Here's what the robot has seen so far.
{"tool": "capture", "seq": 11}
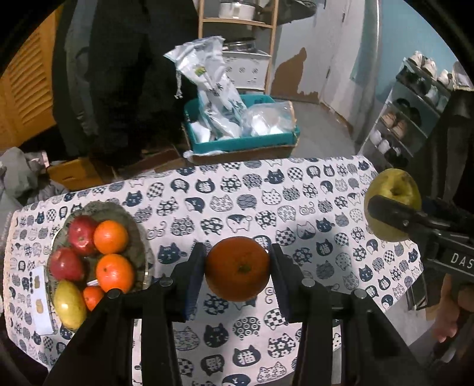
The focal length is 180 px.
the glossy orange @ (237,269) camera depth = 10 centimetres
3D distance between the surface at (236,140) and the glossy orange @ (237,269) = 45 centimetres
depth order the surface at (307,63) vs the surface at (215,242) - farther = The surface at (307,63)
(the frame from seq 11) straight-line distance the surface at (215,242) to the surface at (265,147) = 37 centimetres
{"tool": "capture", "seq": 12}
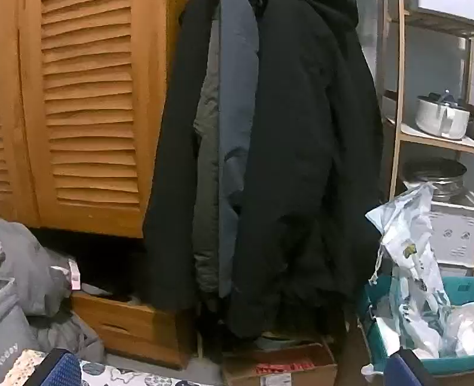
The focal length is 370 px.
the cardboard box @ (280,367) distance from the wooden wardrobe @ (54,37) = 98 centimetres
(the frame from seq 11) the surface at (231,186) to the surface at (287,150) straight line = 33 centimetres
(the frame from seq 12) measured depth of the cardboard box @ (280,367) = 85 centimetres
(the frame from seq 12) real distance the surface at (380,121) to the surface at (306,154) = 36 centimetres
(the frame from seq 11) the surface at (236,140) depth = 49 centimetres
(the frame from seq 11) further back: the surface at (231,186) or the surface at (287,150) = The surface at (287,150)
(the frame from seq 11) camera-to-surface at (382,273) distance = 28 centimetres
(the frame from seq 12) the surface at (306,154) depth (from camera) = 65 centimetres
